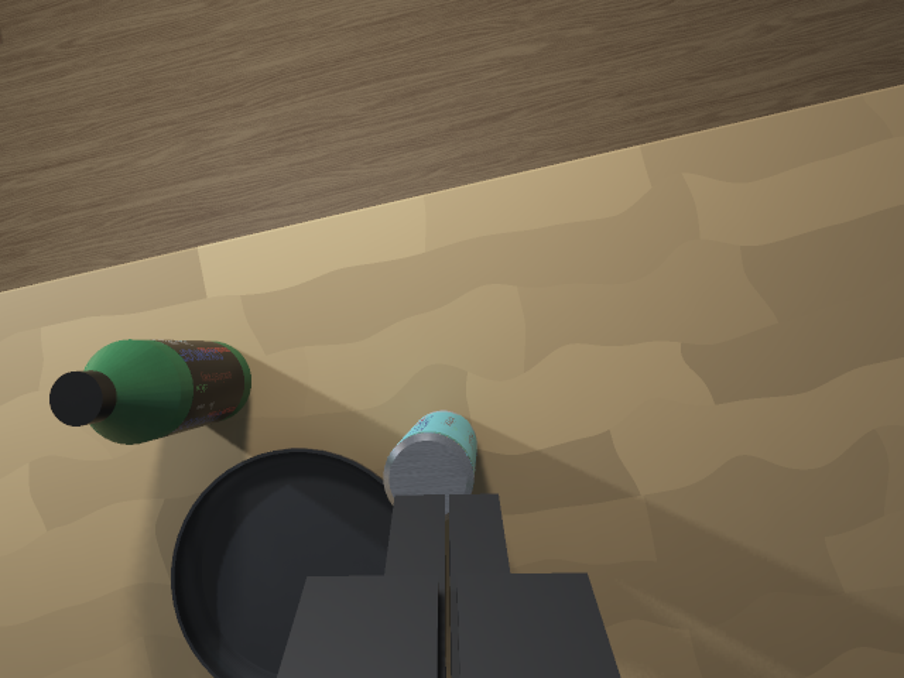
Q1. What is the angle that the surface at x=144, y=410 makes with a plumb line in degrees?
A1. 31

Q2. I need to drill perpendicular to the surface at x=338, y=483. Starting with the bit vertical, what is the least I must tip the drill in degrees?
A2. 0

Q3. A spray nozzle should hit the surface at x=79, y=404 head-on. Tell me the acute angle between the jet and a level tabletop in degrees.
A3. 90

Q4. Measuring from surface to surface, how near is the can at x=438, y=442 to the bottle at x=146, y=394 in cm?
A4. 13.5

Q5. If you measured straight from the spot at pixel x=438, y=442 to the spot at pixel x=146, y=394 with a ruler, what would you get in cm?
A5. 17.5

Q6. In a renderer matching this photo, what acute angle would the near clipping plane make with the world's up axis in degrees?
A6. 87

